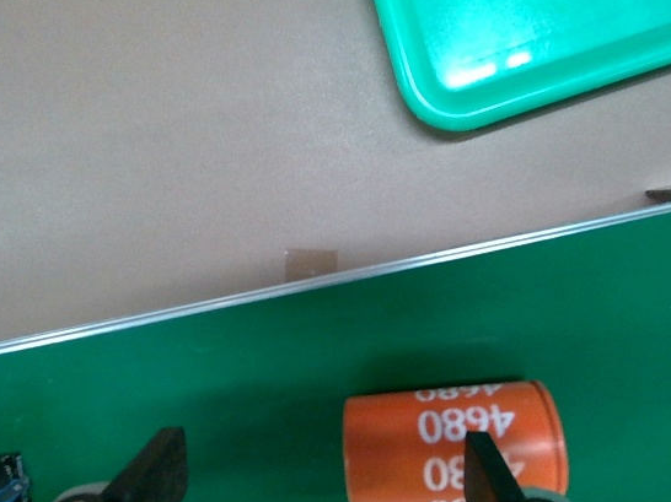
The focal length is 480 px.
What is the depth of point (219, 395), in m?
0.21
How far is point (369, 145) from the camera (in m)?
0.26
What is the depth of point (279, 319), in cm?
20.4
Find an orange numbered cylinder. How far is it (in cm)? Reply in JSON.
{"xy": [402, 437], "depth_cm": 17.8}
